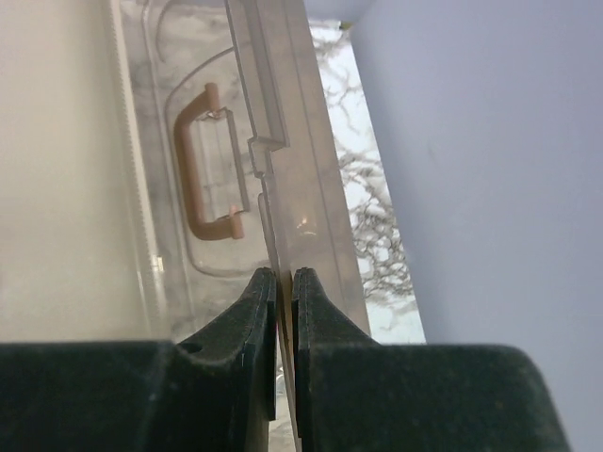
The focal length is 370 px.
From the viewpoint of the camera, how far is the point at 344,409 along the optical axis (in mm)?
30

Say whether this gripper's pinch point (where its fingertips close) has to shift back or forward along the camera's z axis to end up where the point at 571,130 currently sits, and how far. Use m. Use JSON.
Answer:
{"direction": "forward", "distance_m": 0.229}

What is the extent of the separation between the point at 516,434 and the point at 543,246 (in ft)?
1.549

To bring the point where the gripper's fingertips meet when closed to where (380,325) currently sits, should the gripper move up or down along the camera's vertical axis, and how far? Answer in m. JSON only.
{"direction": "down", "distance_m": 0.120}

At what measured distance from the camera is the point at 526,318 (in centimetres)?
45.5

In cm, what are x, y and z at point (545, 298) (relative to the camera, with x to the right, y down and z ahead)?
(28.5, 8.3, 43.1)

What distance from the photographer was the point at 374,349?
0.033m

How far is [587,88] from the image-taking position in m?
0.359

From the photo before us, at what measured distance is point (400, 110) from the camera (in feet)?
1.862

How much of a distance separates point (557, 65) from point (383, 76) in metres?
0.257

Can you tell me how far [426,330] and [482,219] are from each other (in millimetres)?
196

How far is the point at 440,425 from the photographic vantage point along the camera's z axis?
2.9 centimetres

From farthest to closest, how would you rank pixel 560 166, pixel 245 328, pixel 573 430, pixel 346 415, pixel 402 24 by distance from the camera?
pixel 402 24 → pixel 573 430 → pixel 560 166 → pixel 245 328 → pixel 346 415

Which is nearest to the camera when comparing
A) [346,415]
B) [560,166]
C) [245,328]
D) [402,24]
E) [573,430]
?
[346,415]

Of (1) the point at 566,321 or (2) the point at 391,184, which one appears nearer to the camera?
(1) the point at 566,321

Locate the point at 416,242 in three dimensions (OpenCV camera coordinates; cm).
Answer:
(17.6, 2.3, 57.7)

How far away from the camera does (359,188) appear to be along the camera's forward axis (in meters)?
0.554

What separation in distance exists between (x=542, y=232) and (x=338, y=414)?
1.563 feet

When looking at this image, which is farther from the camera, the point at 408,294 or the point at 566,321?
the point at 408,294

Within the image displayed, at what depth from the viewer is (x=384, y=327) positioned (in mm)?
531

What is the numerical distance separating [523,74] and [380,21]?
256mm

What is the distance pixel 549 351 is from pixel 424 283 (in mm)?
183

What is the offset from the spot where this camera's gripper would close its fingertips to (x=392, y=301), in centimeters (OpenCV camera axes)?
(13.6, 8.9, 39.7)

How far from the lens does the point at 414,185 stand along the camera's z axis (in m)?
0.569

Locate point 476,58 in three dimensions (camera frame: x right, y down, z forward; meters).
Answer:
(0.211, -0.208, 0.450)

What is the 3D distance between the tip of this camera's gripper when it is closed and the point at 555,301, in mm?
408

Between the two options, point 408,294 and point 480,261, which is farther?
point 408,294
